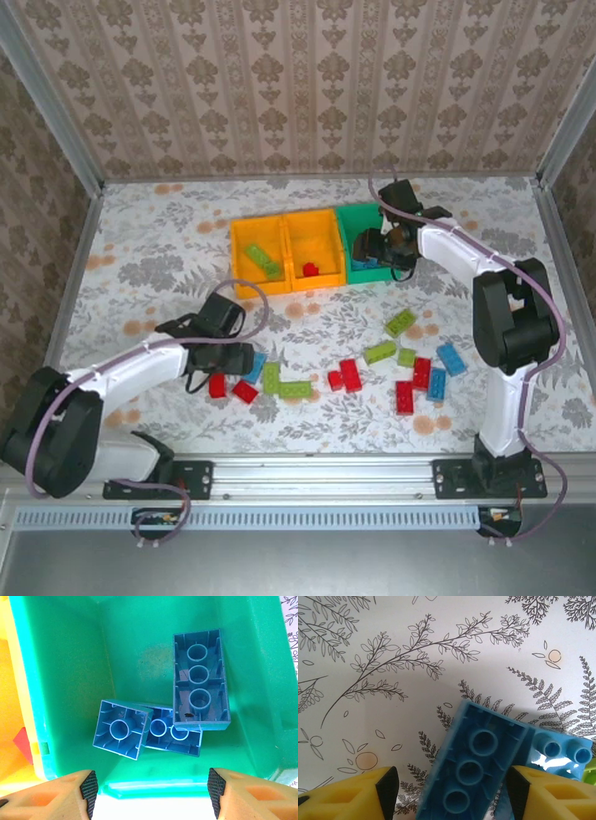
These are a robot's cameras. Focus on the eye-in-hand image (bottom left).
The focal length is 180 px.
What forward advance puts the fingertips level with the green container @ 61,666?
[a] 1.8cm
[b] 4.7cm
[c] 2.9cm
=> b
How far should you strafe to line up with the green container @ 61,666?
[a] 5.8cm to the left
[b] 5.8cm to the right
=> a
